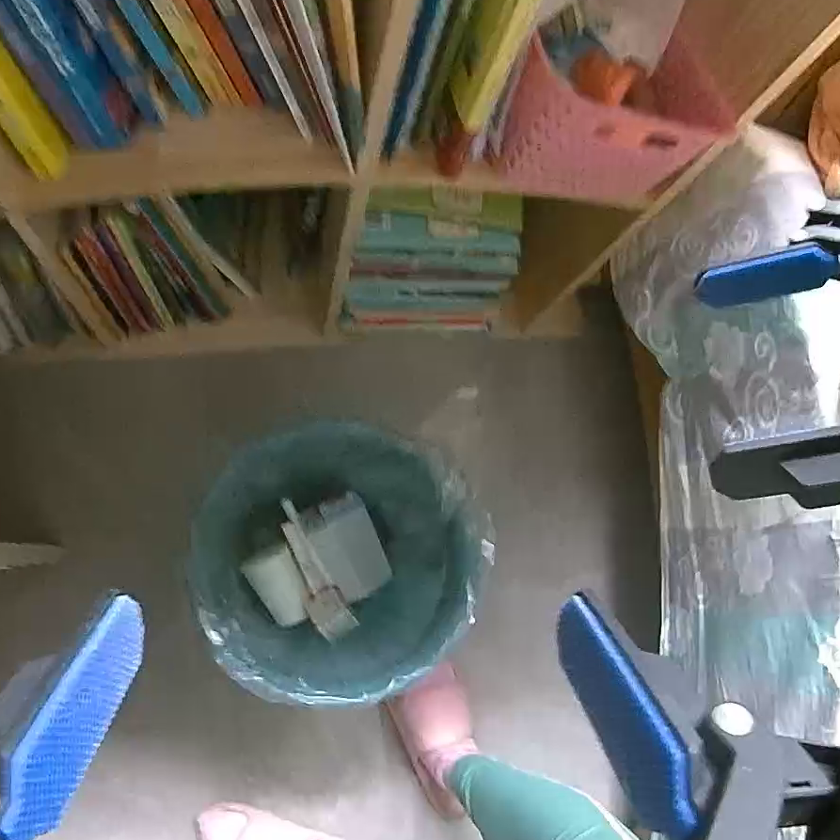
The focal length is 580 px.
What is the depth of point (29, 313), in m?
0.602
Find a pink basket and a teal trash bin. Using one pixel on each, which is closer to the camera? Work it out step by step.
Pink basket: at (569, 143), depth ≈ 36.2 cm
Teal trash bin: at (438, 538), depth ≈ 53.7 cm
Depths: 36.2 < 53.7
Closer to the camera: pink basket
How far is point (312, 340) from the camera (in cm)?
76.3
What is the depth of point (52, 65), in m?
0.283
